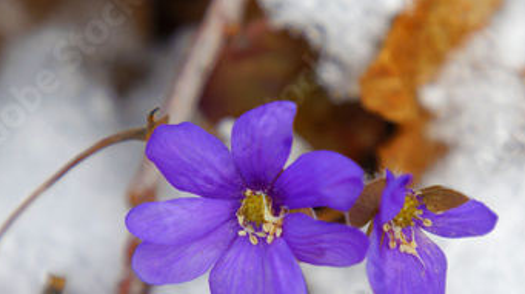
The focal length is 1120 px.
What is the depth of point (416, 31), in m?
0.138
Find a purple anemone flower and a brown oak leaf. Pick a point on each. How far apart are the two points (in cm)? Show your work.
Purple anemone flower: at (247, 216), depth ≈ 11.4 cm
Brown oak leaf: at (431, 33), depth ≈ 13.8 cm
Gap across the image ≈ 3.3 cm
Depth gap = 13.8 - 11.4 = 2.4 cm
Straight-line distance = sqrt(gap across the image^2 + depth gap^2) = sqrt(3.3^2 + 2.4^2) = 4.1 cm
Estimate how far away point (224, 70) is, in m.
0.139
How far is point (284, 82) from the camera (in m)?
0.139
